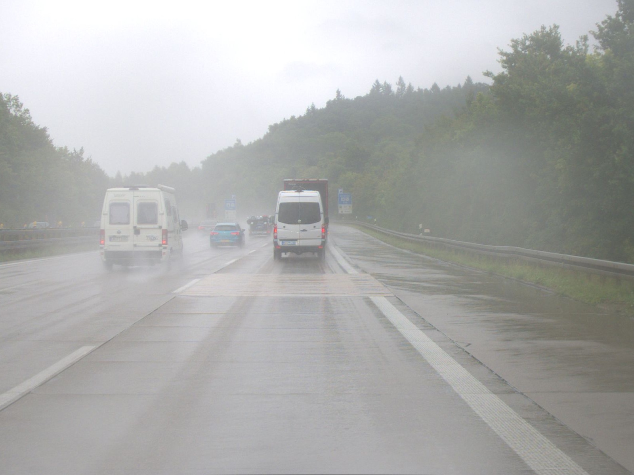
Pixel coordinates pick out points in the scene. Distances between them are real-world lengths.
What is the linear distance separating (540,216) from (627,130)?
56.7ft

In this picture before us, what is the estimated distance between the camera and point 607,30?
44.9m

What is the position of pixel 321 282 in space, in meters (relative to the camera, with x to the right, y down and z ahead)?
(0.15, 1.66, 49.86)

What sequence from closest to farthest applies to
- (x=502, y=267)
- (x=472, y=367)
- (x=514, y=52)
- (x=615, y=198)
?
1. (x=472, y=367)
2. (x=502, y=267)
3. (x=615, y=198)
4. (x=514, y=52)

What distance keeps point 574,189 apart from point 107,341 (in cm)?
3457

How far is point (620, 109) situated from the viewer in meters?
43.1

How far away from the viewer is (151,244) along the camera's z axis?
37.7 m

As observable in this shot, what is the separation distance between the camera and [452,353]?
1539cm

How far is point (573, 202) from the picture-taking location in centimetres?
4966

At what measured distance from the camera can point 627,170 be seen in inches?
1621

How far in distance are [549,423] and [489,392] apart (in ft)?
6.13

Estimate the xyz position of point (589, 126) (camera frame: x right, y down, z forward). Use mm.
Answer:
(8575, -3456, 42722)

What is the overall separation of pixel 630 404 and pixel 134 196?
91.0 feet

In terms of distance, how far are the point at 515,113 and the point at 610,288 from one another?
38061 mm

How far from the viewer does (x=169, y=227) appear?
124ft

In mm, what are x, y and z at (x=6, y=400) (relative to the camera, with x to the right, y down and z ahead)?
(-2503, 1310, 10944)

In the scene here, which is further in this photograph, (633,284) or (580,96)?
(580,96)

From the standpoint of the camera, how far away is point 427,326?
62.5 feet

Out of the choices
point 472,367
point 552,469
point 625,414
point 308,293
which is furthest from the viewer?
point 308,293

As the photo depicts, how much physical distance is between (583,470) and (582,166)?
3772 centimetres

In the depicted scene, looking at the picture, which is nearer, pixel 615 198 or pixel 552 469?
pixel 552 469

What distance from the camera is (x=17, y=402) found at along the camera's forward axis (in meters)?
11.1

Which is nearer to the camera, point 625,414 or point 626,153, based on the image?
point 625,414
